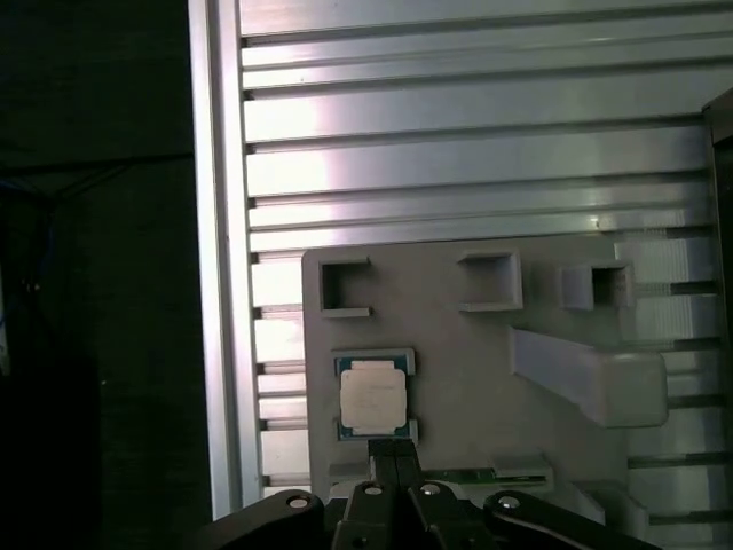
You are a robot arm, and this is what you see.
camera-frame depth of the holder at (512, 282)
It's roughly 27.7 cm from the lens.
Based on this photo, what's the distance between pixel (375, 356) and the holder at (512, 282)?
Looks like 10.1 cm.
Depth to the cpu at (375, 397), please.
Approximately 30.0 cm.
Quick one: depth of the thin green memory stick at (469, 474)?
It's roughly 30.2 cm from the lens.
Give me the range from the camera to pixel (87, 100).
That's 120.2 cm.
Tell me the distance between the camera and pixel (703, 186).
31.7 cm from the camera.
